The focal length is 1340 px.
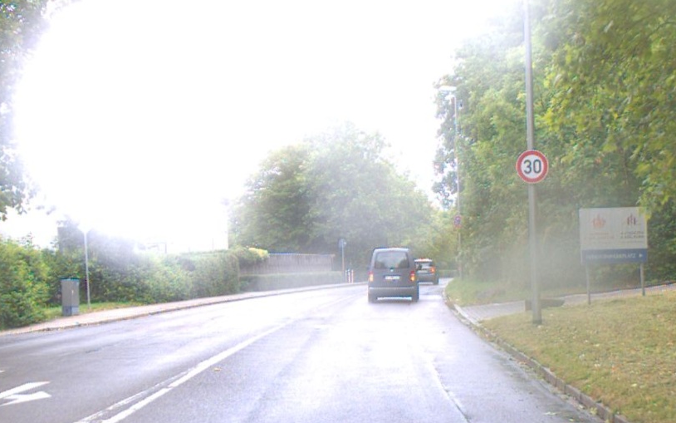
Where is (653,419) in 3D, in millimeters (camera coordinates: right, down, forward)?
(2778, 1742, 11684)

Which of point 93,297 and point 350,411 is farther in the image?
point 93,297

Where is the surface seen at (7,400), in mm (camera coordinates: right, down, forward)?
(-3844, 2096, 15622)

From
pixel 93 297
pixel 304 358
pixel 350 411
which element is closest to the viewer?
pixel 350 411

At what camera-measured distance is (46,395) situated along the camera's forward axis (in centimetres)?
1607

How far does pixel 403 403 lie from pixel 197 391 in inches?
113

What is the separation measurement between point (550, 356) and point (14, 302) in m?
25.3

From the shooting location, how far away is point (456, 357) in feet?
65.8

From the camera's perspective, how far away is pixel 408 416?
13.1m

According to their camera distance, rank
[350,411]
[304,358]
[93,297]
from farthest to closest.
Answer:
[93,297]
[304,358]
[350,411]

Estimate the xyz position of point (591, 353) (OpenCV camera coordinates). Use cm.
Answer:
(335, 178, 1753)

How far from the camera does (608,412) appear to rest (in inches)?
523

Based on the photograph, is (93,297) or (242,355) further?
(93,297)

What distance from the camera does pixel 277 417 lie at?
13.3 m

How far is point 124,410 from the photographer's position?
14.0 meters

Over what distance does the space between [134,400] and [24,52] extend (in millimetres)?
10979

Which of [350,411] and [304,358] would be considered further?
[304,358]

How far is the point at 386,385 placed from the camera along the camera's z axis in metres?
16.5

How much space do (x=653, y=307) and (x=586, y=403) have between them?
11.7 m

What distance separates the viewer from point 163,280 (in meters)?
55.1

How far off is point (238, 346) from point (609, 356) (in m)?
8.56

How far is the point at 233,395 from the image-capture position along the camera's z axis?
15667 millimetres

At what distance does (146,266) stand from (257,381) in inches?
1458
